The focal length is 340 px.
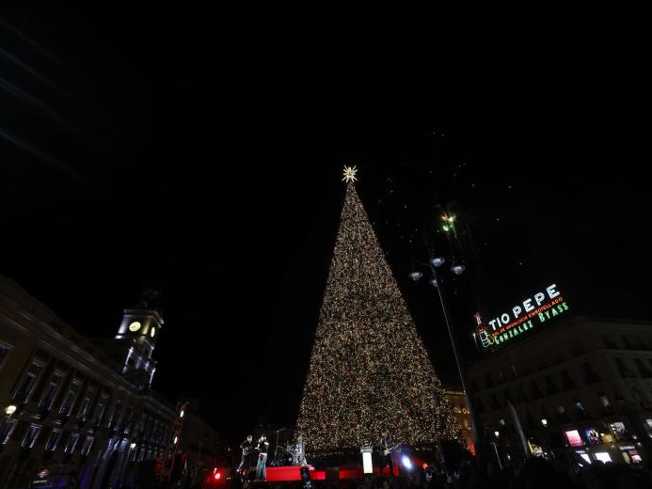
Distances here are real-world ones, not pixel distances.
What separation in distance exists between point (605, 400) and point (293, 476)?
88.4ft

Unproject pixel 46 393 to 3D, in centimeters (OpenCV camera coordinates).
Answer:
(-1969, 1056, 2419)

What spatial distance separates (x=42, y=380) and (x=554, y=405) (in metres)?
41.5

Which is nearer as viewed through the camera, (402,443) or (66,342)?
(402,443)

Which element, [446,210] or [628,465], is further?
[446,210]

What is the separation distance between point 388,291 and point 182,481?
10.8 meters

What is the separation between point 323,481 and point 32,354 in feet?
65.8

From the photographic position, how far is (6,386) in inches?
795

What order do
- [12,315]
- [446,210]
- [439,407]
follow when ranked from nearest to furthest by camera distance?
[446,210], [439,407], [12,315]

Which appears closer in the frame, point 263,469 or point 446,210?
point 446,210

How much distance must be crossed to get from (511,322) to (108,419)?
4304 cm

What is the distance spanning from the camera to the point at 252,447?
26.8 meters

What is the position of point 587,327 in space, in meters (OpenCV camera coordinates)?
(23.18, 7.40, 29.47)

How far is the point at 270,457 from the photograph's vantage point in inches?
1540

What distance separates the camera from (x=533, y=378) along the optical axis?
33.5 meters

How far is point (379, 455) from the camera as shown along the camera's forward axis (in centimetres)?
1668

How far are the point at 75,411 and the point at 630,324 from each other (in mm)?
49289

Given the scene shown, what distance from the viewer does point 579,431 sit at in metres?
27.9

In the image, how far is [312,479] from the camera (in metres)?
17.5

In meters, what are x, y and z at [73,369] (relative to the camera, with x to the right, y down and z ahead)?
(-20.39, 10.14, 27.73)

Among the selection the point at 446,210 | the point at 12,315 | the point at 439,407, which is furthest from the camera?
the point at 12,315

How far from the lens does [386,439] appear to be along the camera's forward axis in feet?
53.0

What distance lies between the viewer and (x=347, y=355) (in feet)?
52.3
